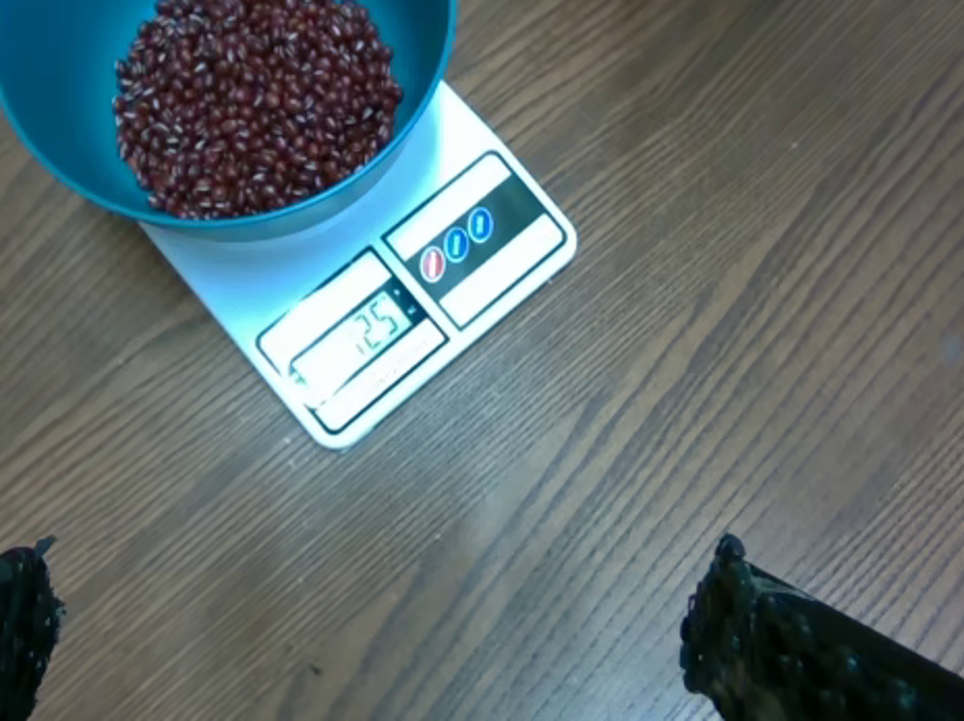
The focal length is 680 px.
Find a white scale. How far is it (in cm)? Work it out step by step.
Pixel: (351, 303)
Opposite edges: (237, 345), (495, 134)
Span in the image = √((495 − 237)² + (345 − 134)²) = 333 px
Real span ≈ 15.3 cm
Distance = focal length × real span ÷ span in the image = 680 × 15.3 ÷ 333 = 31.2 cm
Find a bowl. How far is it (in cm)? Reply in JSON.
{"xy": [61, 17], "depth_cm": 26.6}
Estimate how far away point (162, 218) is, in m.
0.219
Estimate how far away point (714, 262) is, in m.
0.320
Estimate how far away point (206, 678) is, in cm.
28.6
